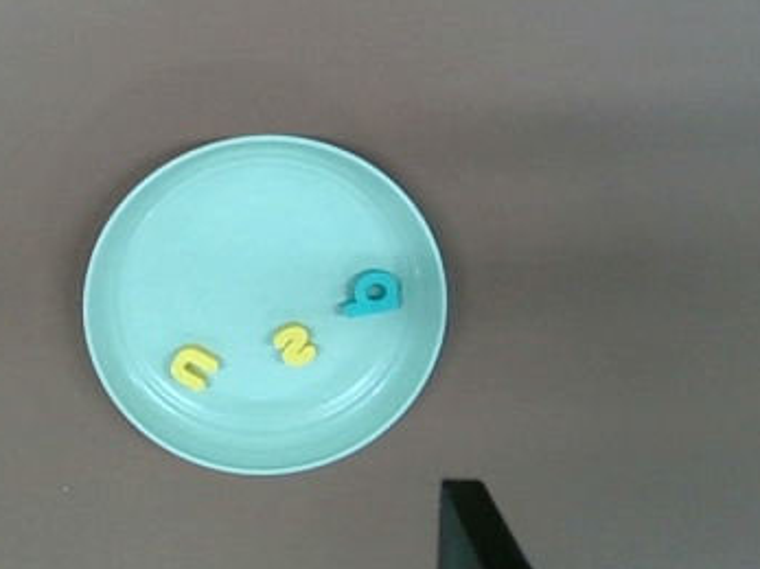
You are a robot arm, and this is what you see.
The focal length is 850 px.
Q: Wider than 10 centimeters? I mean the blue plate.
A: yes
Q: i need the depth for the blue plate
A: About 47.3 centimeters from the camera.
